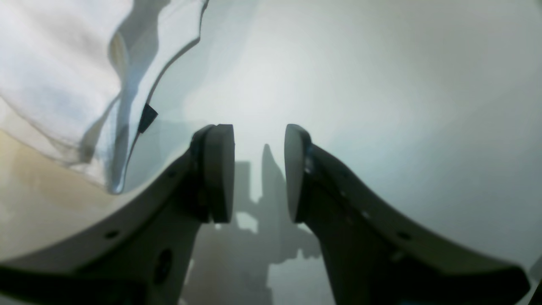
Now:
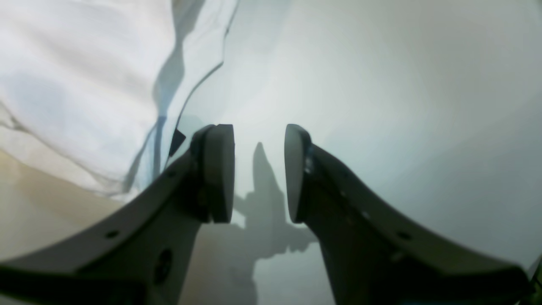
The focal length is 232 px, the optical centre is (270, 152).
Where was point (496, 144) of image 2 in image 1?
[514, 110]
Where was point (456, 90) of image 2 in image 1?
[467, 52]
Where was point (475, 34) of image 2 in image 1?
out of view
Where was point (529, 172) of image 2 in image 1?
out of view
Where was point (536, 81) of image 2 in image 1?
out of view
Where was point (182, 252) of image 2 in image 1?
on the gripper
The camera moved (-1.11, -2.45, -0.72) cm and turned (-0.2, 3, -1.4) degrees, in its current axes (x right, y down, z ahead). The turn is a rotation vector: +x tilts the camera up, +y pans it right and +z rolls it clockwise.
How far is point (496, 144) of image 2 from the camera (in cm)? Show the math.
In image 1: (514, 110)
Lens distortion: too large to triangulate
Estimated depth ~ 21.9 cm
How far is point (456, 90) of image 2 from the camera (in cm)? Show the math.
In image 1: (467, 52)
Lens distortion: small
Without the rotation = (467, 52) rotated by (0.2, -3, 1.4) degrees = (449, 60)
Disparity in y = 60 - 90 = -30 px
Pixels from centre = 60 - 152 = -92 px
Depth = (focal length * move down - pixels from centre * move ahead) / disparity = (232 * (-2.45) - (-92) * (-0.72)) / (-30) = (-568.4 - 66.24) / (-30) = -634.64 / (-30) = 21.2 cm
